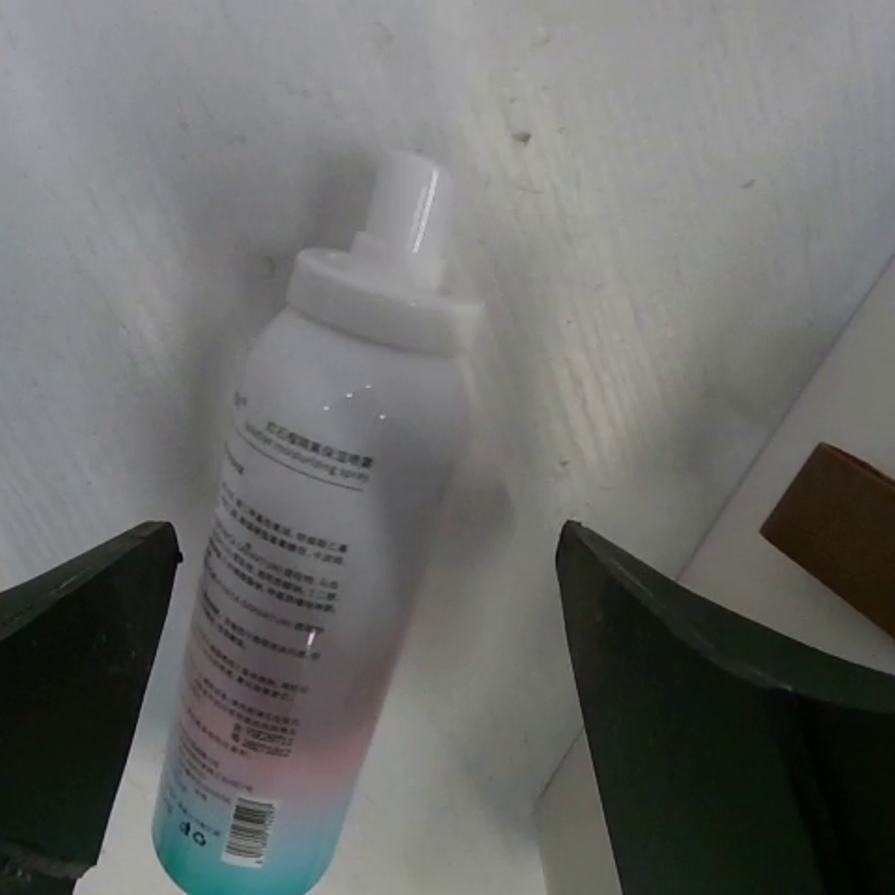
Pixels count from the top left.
Input: The gripper tips — how far from the bottle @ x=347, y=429? Report lengths in millimetres. Just the number.
Output: 39
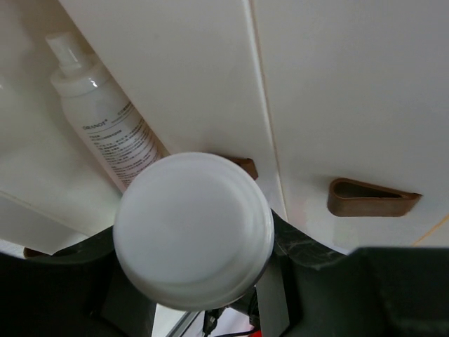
Input: The gripper tips — how far from the small white round bottle? Report lengths in millimetres. Just the number.
Output: 88
